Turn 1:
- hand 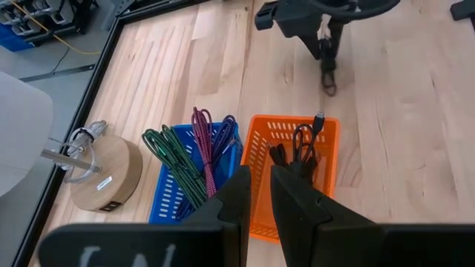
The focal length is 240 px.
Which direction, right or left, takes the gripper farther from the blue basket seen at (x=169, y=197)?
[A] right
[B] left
A

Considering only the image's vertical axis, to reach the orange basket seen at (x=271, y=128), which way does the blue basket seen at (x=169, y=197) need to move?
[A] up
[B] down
A

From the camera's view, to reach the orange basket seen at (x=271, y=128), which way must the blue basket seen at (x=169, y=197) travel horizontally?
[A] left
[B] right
B

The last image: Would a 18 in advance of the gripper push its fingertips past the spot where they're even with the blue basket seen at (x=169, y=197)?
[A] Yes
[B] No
A

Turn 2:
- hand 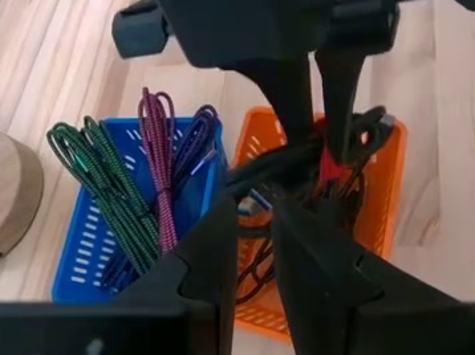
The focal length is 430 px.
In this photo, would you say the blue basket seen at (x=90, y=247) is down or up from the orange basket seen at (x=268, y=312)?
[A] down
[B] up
B

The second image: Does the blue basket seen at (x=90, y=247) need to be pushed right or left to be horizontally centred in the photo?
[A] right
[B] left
A

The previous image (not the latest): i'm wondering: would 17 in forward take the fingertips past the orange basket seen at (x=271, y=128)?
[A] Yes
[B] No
A

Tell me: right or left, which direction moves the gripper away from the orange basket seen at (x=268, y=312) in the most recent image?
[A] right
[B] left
B

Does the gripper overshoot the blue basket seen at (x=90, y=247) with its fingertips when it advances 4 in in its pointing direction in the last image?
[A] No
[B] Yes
A

